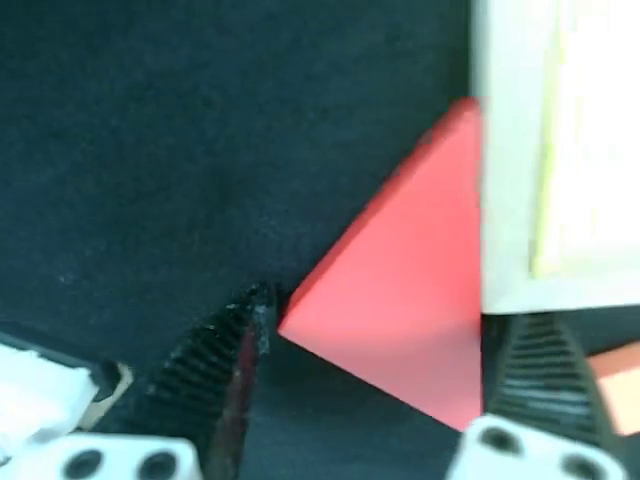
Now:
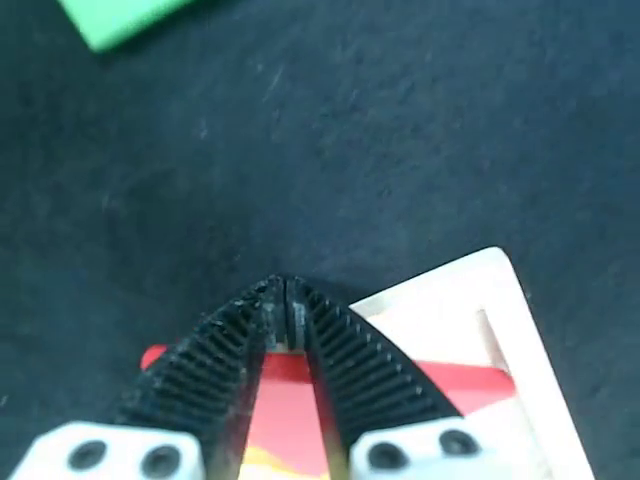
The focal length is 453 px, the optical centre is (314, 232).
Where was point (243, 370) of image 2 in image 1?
on the gripper
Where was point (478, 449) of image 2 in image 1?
on the gripper
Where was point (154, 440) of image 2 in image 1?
on the gripper
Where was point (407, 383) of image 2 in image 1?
on the gripper
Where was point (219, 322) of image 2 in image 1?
on the gripper
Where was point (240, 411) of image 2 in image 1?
on the gripper
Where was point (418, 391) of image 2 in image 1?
on the gripper
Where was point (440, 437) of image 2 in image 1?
on the gripper
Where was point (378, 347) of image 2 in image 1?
on the gripper
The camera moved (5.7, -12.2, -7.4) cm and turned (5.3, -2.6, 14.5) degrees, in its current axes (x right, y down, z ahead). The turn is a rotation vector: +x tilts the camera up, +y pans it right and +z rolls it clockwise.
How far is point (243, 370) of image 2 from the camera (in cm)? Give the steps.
In image 1: it moves with the camera, so can't triangulate
Depth ≈ 9.8 cm
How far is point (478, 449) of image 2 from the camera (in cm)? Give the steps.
In image 1: it moves with the camera, so can't triangulate
Depth ≈ 7.4 cm
